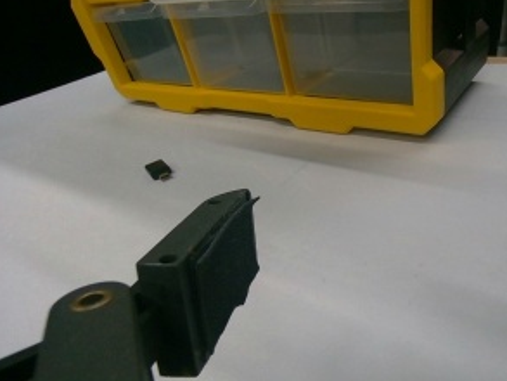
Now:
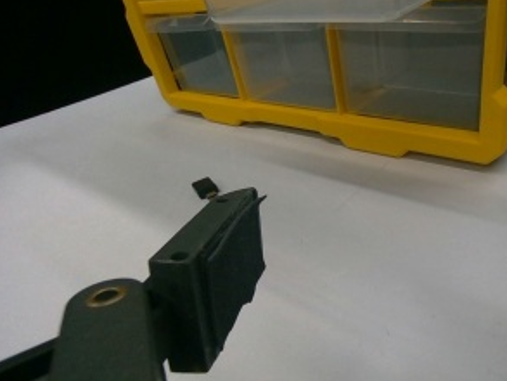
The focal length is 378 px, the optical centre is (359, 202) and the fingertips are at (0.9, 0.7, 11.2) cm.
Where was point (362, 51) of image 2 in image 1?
[308, 35]
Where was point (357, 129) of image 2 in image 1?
[305, 109]
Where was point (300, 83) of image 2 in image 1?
[252, 70]
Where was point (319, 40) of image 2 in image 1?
[266, 27]
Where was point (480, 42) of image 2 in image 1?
[406, 19]
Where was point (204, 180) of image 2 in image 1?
[157, 162]
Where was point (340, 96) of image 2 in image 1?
[287, 78]
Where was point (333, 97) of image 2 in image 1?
[281, 80]
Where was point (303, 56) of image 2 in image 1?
[255, 45]
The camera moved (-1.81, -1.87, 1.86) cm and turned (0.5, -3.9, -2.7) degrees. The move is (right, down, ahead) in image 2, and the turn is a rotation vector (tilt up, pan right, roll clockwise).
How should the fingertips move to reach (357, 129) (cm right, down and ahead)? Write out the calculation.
Match in image 1: (305, 109)
Lens distortion: small
With the camera's turn undone = (305, 109) rotated by (-0.5, 3.9, 2.7) degrees = (335, 111)
Parallax in x = 335 - 357 = -22 px
Pixels from centre = 335 - 359 = -24 px
Depth = (focal length * move right - pixels from centre * move ahead) / parallax = (378 * (-1.81) - (-24) * 1.86) / (-22) = (-684.18 - (-44.64)) / (-22) = -639.54 / (-22) = 29.1 cm
Right of the camera = (x - centre x) * depth / focal length = (357 - 359) * 29.1 / 378 = -0.2 cm
Down from the camera = (y - centre y) * depth / focal length = (129 - 202) * 29.1 / 378 = -5.6 cm
Offset = (right, down, depth) - fingertips = (-0.2, -5.6, 29.1) - (0.9, 0.7, 11.2) = (-1.1, -6.3, 17.9) cm
Is that point where the fingertips would close? no
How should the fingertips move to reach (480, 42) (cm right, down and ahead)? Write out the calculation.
Match in image 1: (406, 19)
Lens distortion: small
With the camera's turn undone = (406, 19) rotated by (-0.5, 3.9, 2.7) degrees = (441, 24)
Parallax in x = 441 - 480 = -39 px
Pixels from centre = 441 - 359 = 82 px
Depth = (focal length * move right - pixels from centre * move ahead) / parallax = (378 * (-1.81) - 82 * 1.86) / (-39) = (-684.18 - 152.52) / (-39) = -836.7 / (-39) = 21.5 cm
Right of the camera = (x - centre x) * depth / focal length = (480 - 359) * 21.5 / 378 = 6.9 cm
Down from the camera = (y - centre y) * depth / focal length = (42 - 202) * 21.5 / 378 = -9.1 cm
Offset = (right, down, depth) - fingertips = (6.9, -9.1, 21.5) - (0.9, 0.7, 11.2) = (6.0, -9.8, 10.3) cm
Is that point where the fingertips would close? no
